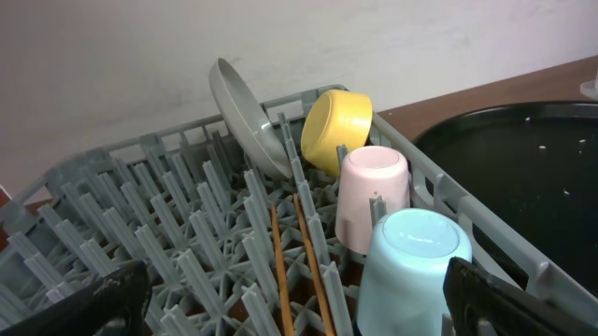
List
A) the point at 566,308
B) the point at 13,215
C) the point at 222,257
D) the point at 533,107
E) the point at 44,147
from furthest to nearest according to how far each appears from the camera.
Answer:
1. the point at 44,147
2. the point at 533,107
3. the point at 13,215
4. the point at 222,257
5. the point at 566,308

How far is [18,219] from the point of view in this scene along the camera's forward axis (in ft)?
1.260

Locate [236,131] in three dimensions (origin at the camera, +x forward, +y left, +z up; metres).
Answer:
(0.329, 0.068, 0.041)

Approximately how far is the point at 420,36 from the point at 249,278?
0.526 meters

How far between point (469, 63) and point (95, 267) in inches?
27.46

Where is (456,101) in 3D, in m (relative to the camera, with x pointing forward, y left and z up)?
(0.585, -0.304, 0.131)

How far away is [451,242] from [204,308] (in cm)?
22.9

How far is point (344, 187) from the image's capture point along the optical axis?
10.93 inches

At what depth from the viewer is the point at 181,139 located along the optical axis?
51.2cm

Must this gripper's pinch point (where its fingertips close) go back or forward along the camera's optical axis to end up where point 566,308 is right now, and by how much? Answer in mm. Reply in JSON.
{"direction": "forward", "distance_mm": 53}

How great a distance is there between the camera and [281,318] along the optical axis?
259mm

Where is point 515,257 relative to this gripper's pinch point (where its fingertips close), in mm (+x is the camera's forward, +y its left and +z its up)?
(76, -124, -17)

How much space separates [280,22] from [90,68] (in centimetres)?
34.7

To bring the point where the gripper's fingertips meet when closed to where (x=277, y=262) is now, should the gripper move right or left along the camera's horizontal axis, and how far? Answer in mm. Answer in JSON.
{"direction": "left", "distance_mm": 22}

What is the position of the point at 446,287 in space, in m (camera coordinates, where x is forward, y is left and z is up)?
(0.096, -0.046, -0.038)

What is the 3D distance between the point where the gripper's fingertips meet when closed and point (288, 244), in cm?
25.0

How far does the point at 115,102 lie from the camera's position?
1.845 ft

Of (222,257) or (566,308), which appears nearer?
(566,308)

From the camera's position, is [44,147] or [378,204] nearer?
[378,204]

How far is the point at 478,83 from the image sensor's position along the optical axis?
628mm

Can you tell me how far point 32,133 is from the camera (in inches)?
22.51

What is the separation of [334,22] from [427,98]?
0.250m

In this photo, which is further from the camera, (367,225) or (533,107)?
(533,107)

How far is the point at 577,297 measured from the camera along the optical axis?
0.467ft

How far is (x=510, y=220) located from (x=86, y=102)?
0.682m

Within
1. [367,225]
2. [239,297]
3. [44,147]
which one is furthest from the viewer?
[44,147]

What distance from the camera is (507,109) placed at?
0.477m
